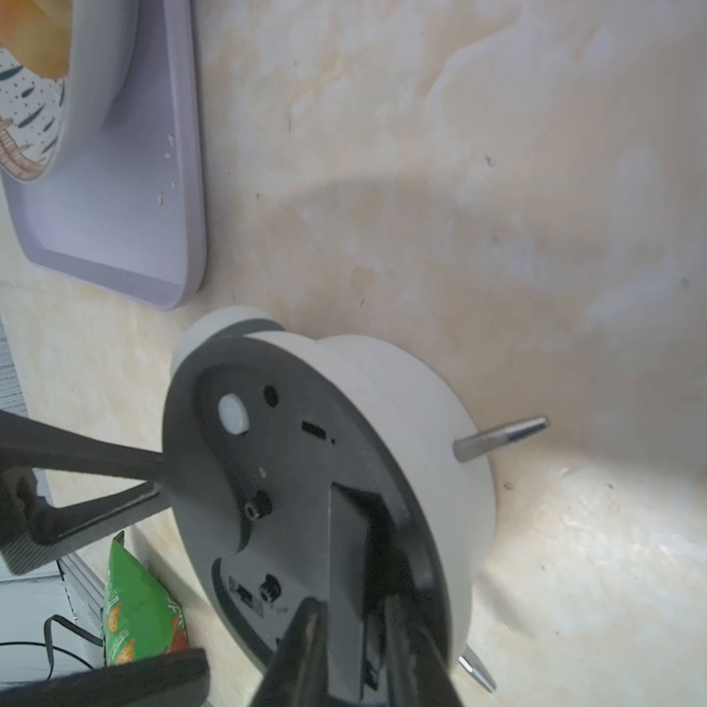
Would the patterned bowl @ (37, 116) be to the left of the fingers in this picture? (Y/N) Y
Hey, the place where the lilac tray @ (108, 222) is: how would the patterned bowl @ (37, 116) have to move to get there, in the camera's left/right, up/down and forward/back? right: 24 mm / down: 46 mm / forward: 25 mm
